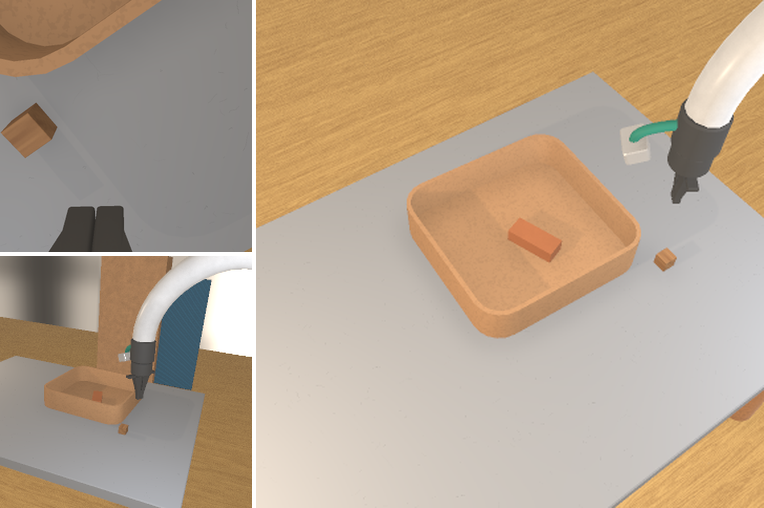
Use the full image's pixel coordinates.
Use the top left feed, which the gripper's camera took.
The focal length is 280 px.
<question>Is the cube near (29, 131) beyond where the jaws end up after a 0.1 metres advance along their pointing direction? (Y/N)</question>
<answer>N</answer>
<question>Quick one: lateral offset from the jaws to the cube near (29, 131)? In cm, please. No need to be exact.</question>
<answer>left 5 centimetres</answer>
